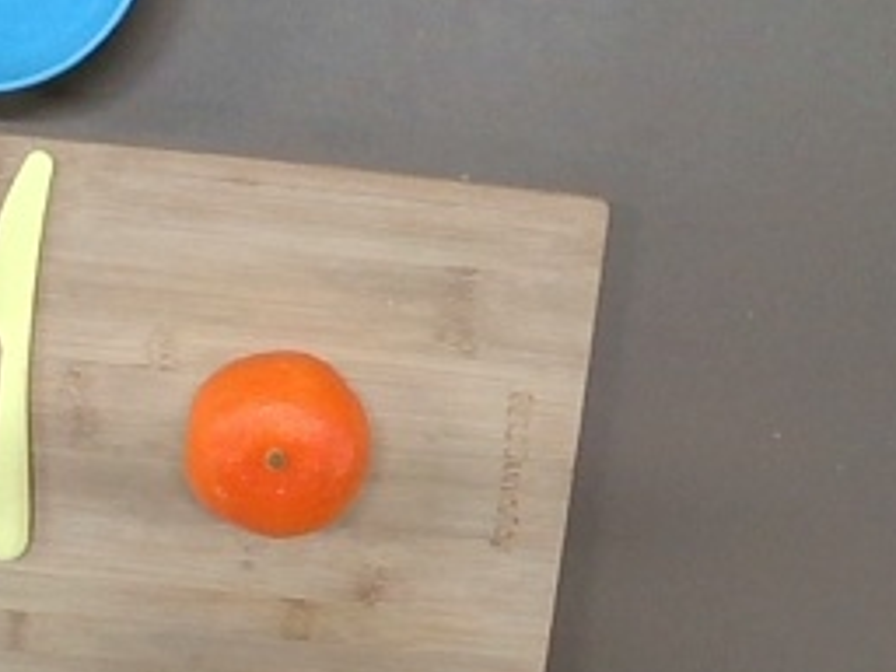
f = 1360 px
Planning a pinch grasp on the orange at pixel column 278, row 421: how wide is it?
About 7.0 centimetres across.
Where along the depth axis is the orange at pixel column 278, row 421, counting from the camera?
Roughly 51.7 centimetres.
